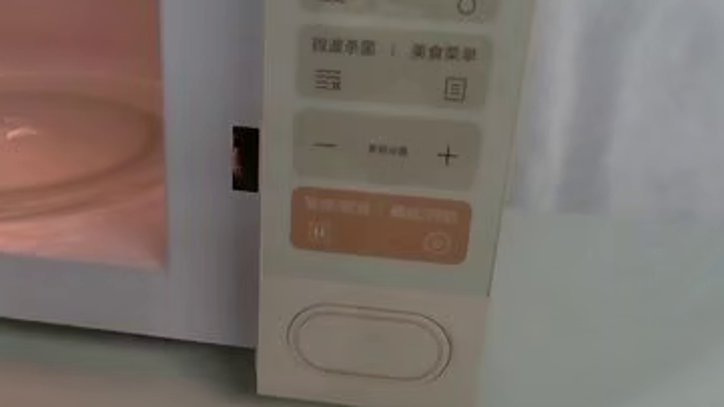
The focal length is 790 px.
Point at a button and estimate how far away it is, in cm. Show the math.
Location: (368, 343)
Endpoints: (287, 334), (451, 350)
Apparent size = √((451 − 287)² + (350 − 334)²) = 165 px
Physical size ≈ 5.8 cm
Distance from the camera = focal length × physical size / apparent size = 790 × 5.8 / 165 = 27.8 cm
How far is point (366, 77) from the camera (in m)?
0.241
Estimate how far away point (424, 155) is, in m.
0.248
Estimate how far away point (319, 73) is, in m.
0.243
